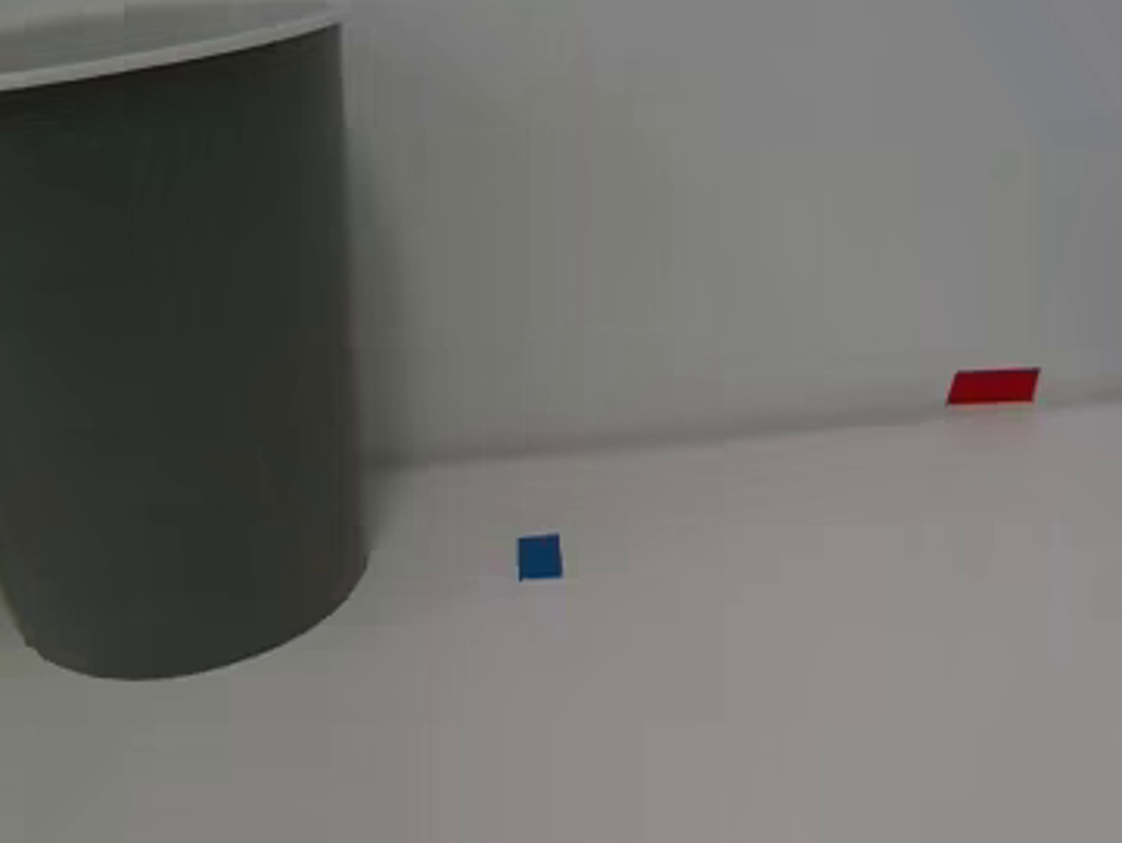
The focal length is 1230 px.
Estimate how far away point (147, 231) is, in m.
0.39
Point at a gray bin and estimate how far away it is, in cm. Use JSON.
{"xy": [122, 309], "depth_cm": 39.8}
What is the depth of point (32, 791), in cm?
43.0
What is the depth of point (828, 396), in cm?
62.6
